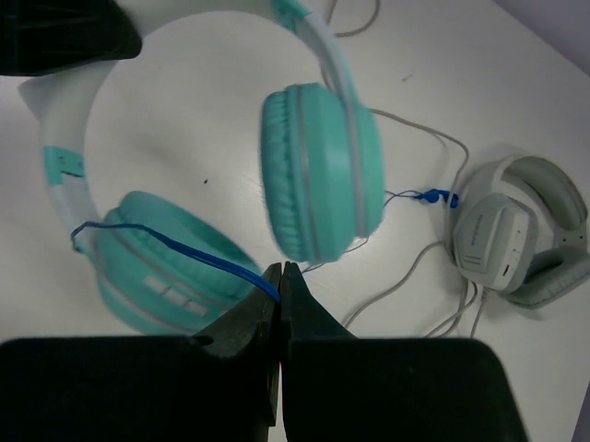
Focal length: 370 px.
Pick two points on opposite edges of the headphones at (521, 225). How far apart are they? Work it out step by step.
Real span ~ 19.5 cm
Edges: (521, 156), (521, 310)
Span in the image = 310 - 156 = 154 px
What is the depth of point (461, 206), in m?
0.48
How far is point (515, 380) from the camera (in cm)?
49.0
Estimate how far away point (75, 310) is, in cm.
36.3
